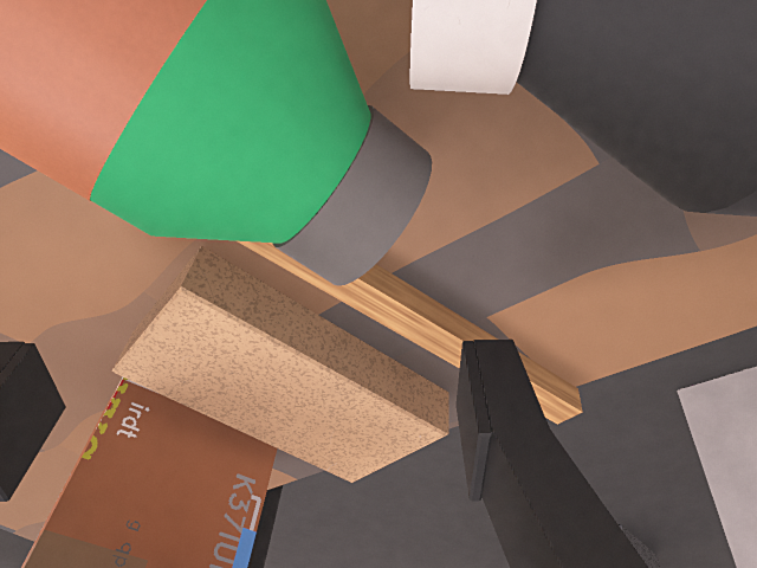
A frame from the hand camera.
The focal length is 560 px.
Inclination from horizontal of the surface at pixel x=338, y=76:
80°
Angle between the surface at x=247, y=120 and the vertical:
46°
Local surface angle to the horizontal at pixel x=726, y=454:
90°
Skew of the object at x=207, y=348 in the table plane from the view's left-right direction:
39°
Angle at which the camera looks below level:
45°
